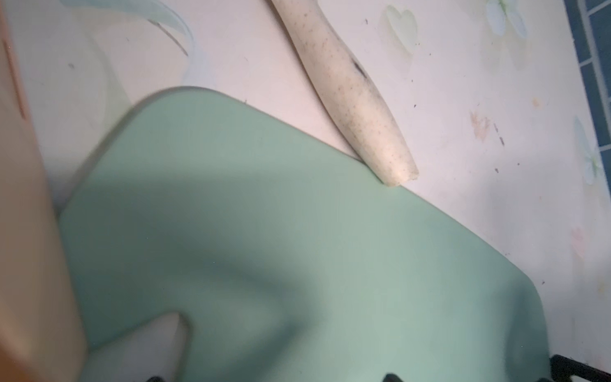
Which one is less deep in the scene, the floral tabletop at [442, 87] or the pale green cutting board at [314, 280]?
pale green cutting board
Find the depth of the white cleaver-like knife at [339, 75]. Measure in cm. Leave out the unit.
14.3
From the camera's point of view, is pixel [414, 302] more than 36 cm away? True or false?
False
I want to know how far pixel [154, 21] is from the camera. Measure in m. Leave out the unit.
0.109
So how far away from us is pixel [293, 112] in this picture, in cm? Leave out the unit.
14.0
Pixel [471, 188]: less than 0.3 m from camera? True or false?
True
